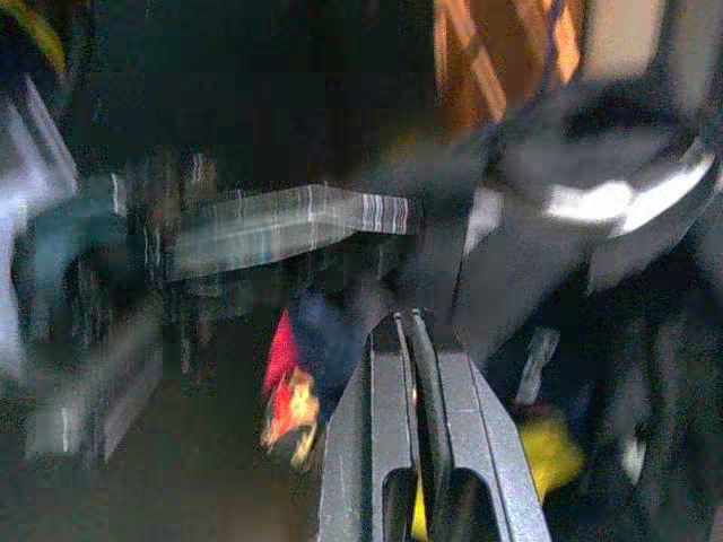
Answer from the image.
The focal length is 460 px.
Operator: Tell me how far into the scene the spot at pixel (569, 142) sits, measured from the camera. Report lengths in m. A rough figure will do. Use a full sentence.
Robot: From where the picture was taken, the spot at pixel (569, 142) is about 0.24 m away.
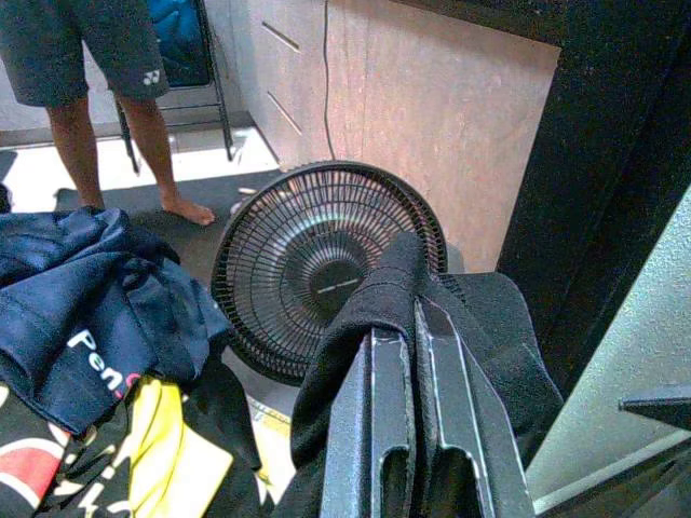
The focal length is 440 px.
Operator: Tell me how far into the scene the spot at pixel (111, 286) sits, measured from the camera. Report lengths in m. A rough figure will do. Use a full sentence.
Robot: From where the picture was taken, the spot at pixel (111, 286) is about 0.31 m away.
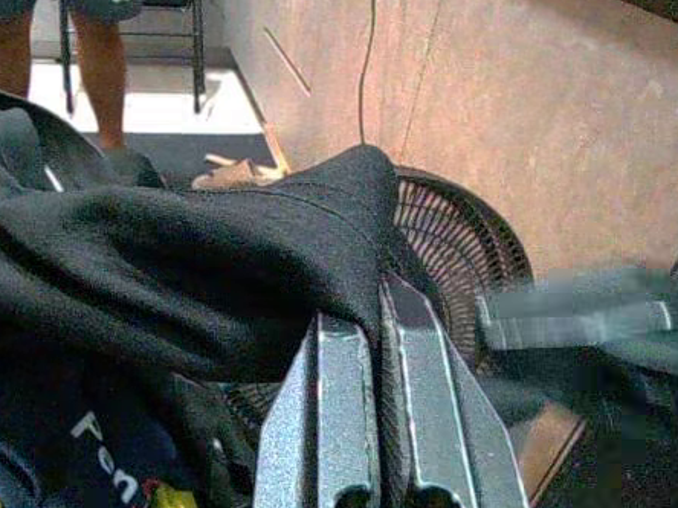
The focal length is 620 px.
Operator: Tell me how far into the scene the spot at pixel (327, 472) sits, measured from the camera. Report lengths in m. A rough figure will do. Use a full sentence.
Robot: From where the picture was taken, the spot at pixel (327, 472) is about 0.07 m away.
